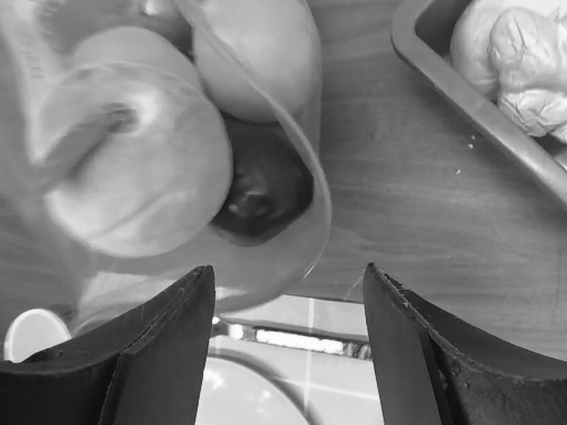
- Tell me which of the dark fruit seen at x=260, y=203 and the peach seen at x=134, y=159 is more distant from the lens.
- The dark fruit
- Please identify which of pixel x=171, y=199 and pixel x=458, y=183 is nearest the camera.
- Pixel x=171, y=199
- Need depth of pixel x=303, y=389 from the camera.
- Around 34.4 cm
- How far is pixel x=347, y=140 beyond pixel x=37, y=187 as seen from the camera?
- Around 20.1 cm
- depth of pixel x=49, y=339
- Around 33.4 cm
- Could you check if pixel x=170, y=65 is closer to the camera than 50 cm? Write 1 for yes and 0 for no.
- 1
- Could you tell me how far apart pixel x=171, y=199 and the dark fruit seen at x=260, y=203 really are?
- Around 5.5 cm
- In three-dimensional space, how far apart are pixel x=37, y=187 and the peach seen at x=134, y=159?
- Around 3.1 cm
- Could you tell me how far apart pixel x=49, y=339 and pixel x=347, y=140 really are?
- Around 28.0 cm
